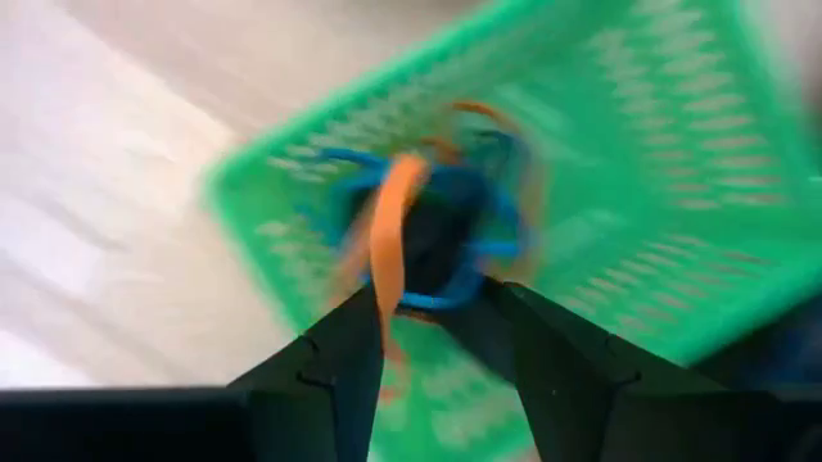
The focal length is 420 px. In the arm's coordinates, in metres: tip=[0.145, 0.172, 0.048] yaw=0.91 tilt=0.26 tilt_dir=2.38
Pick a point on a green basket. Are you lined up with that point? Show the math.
Green basket: pixel (617, 193)
Going straight down, the gripper lands at: (437, 272)
Gap right in the image: about 0.077 m
Gap up in the image: about 0.027 m
Image right, in the arm's axes = (cos(yaw), sin(yaw)) = (cos(0.91), sin(0.91)) = (0.614, 0.790)
Image up, in the arm's axes = (-sin(yaw), cos(yaw)) = (-0.790, 0.614)
Move = gap right * image right + gap up * image up = 0.077 * (0.614, 0.790) + 0.027 * (-0.790, 0.614) = (0.026, 0.077) m
Target = tip + move = (0.145, 0.172) + (0.026, 0.077) = (0.171, 0.249) m
Length of the move = sqrt(0.026^2 + 0.077^2) = 0.081 m
Lined up (within 0.02 m)? 0.081 >= 0.02, so no
